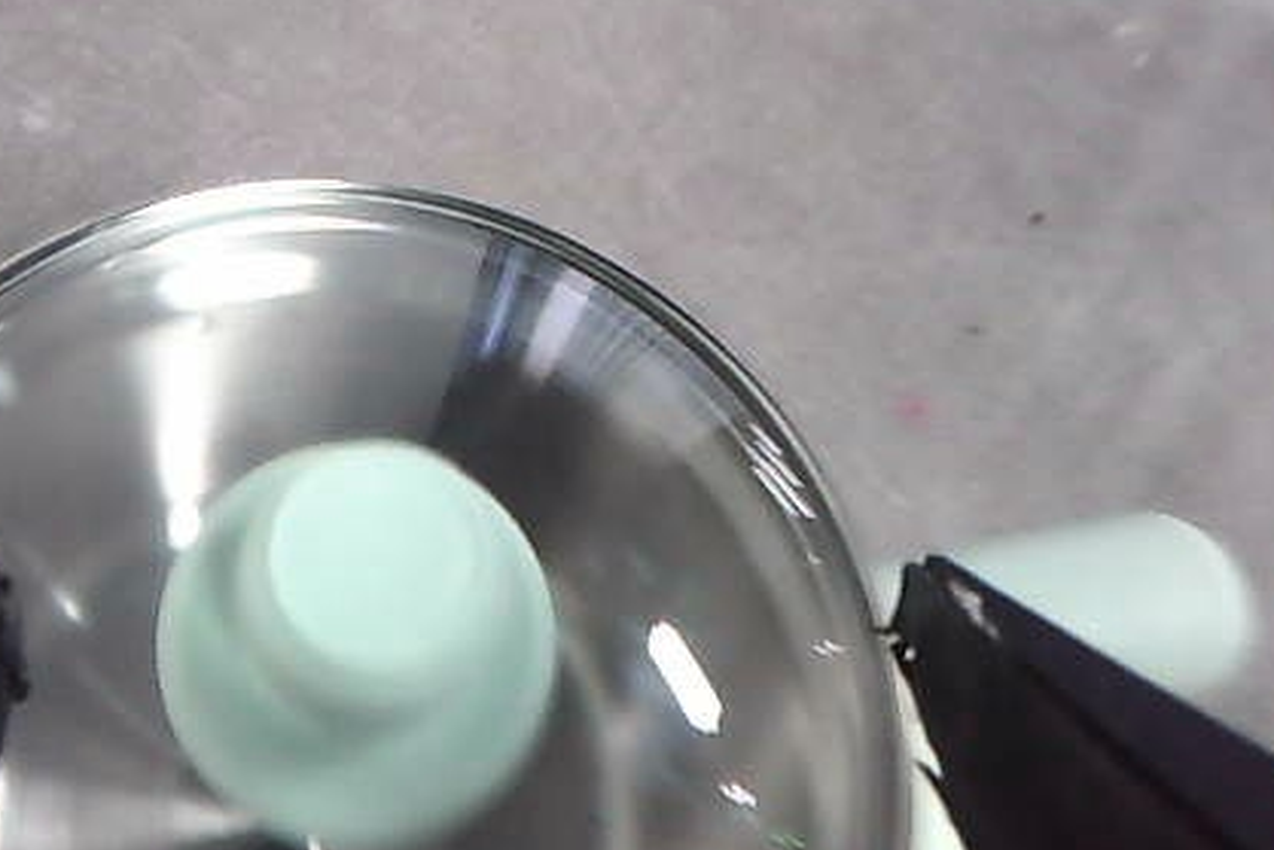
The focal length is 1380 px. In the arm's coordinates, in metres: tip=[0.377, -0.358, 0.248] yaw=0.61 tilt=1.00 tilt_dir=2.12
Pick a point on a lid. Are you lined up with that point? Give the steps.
Lid: at (306, 595)
Going straight down, the gripper lands at: (436, 780)
Offset right in the picture ≈ -0.016 m
Offset up in the picture ≈ 0.014 m
Picture right, in the arm's axes = (cos(yaw), sin(yaw)) = (cos(0.61), sin(0.61)) = (0.820, 0.573)
Picture up, in the arm's axes = (-sin(yaw), cos(yaw)) = (-0.573, 0.820)
Move = offset right × picture right + offset up × picture up = -0.016 × (0.820, 0.573) + 0.014 × (-0.573, 0.820) = (-0.021, 0.002) m
New position = tip + move = (0.377, -0.358) + (-0.021, 0.002) = (0.356, -0.356) m
Length of the move = √((-0.021)² + 0.002²) = 0.021 m
Lined up (within 0.02 m)? 0.021 ≥ 0.02, so no
